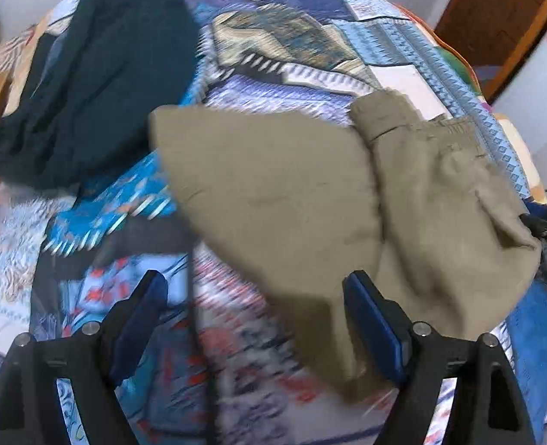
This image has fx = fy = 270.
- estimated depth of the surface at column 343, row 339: 10 centimetres
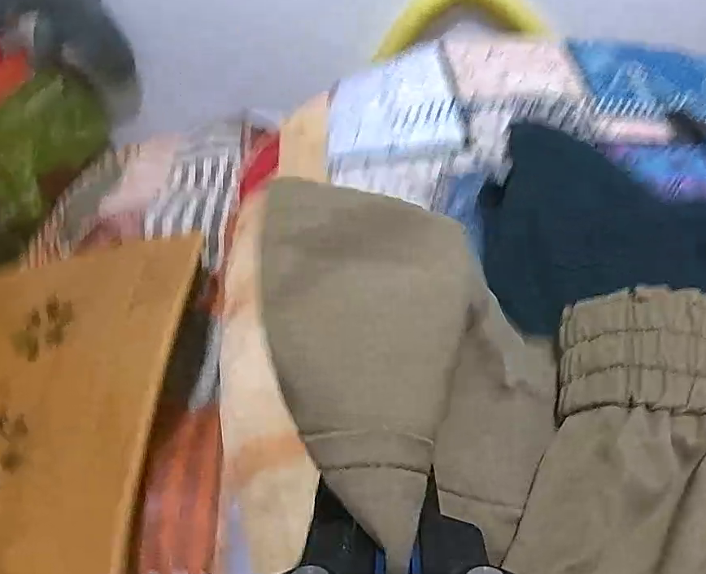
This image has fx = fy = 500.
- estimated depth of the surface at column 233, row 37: 114 centimetres
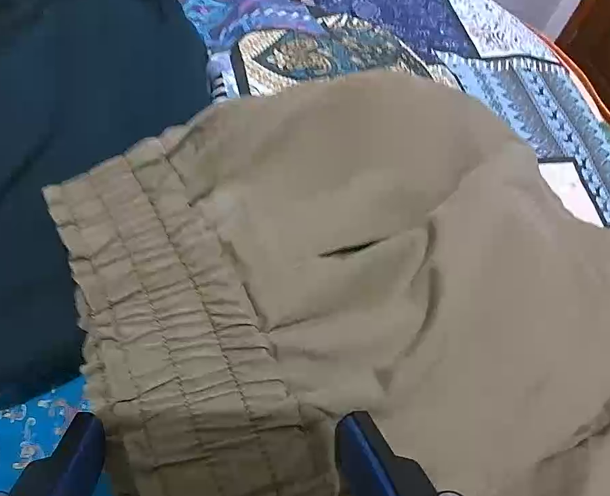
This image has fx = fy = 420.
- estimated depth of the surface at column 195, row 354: 12 centimetres
